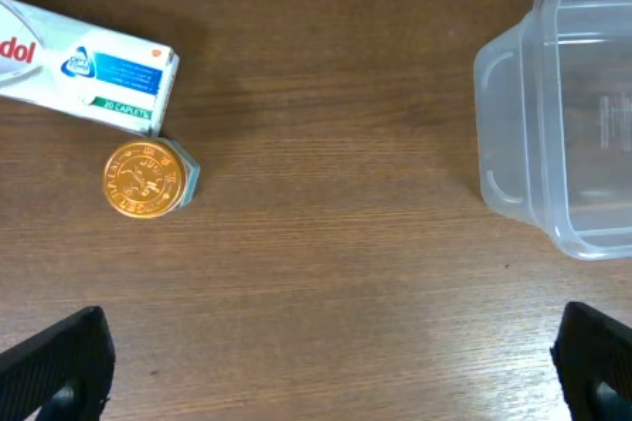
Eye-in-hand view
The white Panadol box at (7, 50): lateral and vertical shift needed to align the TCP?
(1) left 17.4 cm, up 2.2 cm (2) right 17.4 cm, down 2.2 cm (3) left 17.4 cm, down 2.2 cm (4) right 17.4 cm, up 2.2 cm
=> 1
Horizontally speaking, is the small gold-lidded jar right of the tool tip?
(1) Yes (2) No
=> 2
